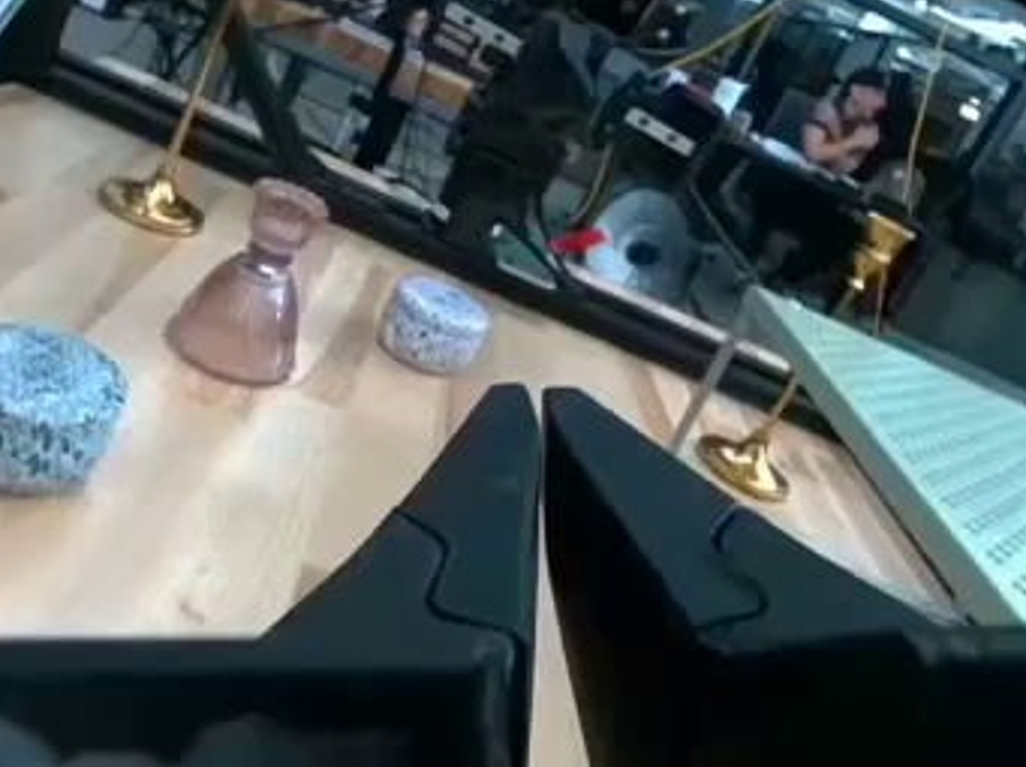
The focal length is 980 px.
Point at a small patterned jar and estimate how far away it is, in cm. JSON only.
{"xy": [31, 395], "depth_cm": 33.3}
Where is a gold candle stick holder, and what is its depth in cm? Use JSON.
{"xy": [151, 203], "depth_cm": 62.3}
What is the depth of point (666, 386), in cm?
76.2
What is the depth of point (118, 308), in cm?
49.8
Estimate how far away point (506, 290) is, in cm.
78.1
